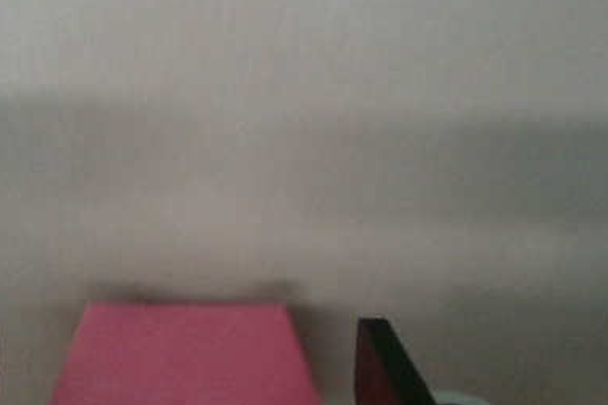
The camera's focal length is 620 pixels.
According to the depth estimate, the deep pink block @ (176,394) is 5 inches from the camera.
